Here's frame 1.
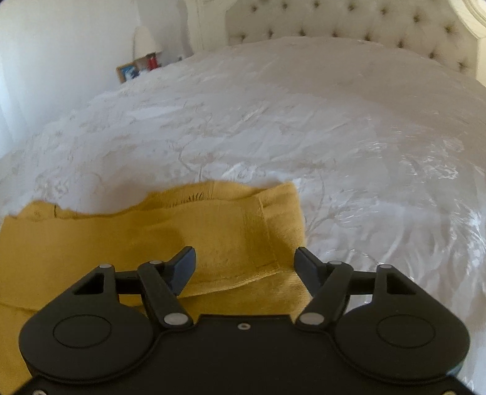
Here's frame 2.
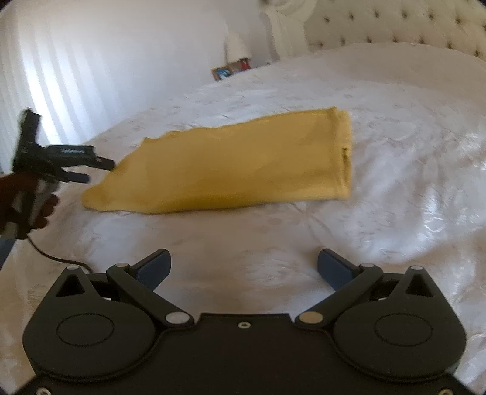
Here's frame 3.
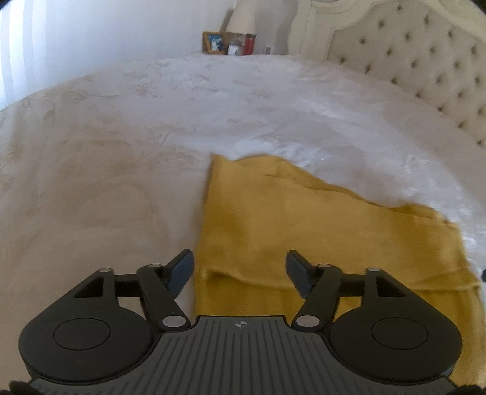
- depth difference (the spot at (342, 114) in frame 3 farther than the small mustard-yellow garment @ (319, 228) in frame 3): 27.4 cm
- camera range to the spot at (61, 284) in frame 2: 6.0 cm
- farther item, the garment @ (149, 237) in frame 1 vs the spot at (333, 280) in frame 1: the garment @ (149, 237) in frame 1
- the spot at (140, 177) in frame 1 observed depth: 25.3 cm
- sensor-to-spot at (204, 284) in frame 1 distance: 14.5 cm
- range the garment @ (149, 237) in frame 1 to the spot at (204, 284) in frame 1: 6.5 cm
